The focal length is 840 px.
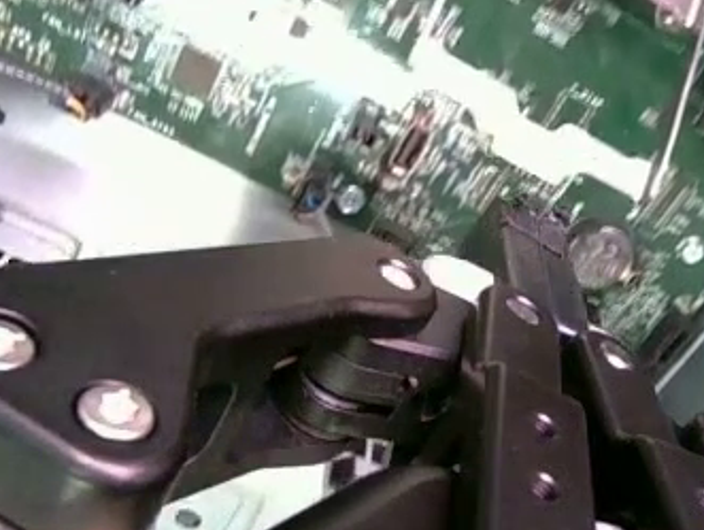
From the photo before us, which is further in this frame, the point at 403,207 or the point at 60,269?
the point at 403,207

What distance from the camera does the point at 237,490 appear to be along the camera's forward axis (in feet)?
0.632

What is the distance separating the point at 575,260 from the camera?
239mm

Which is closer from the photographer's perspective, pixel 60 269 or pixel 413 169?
pixel 60 269

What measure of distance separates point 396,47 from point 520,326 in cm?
12.4

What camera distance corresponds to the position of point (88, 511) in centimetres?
6.9

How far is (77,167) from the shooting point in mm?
263

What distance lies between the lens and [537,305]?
126mm

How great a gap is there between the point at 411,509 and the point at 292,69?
166 mm

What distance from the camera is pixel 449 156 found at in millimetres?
234

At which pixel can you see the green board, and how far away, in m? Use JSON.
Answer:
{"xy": [547, 3], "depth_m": 0.211}

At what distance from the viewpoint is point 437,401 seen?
11.5cm

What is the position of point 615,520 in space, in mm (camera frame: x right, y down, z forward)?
(31, 31, 96)

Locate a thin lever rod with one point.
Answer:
(685,96)

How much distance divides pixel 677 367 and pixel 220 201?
0.150m

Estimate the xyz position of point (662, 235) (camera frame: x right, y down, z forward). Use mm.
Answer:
(91, -9, 239)

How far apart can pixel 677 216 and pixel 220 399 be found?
176 mm

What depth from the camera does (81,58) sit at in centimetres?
23.1

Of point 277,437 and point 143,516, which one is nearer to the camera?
point 143,516
